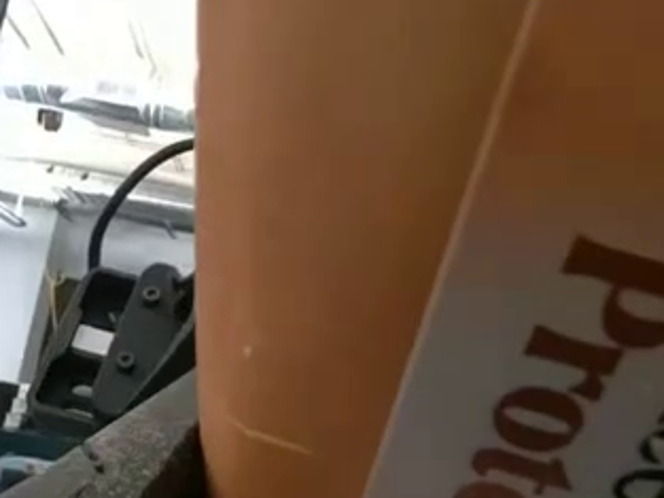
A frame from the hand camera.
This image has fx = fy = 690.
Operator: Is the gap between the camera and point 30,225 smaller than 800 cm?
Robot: Yes
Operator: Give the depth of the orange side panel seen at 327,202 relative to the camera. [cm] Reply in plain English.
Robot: The scene depth at the orange side panel seen at 327,202 is 5.5 cm.
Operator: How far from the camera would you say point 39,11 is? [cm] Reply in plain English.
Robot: Measured from the camera, point 39,11 is 347.3 cm away.
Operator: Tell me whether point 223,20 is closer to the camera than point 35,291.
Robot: Yes
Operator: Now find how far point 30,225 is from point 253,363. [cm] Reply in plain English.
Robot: Straight-line distance, point 253,363 to point 30,225: 512.8 cm.
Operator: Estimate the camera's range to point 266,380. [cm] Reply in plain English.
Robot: The camera sees point 266,380 at a depth of 6.5 cm.
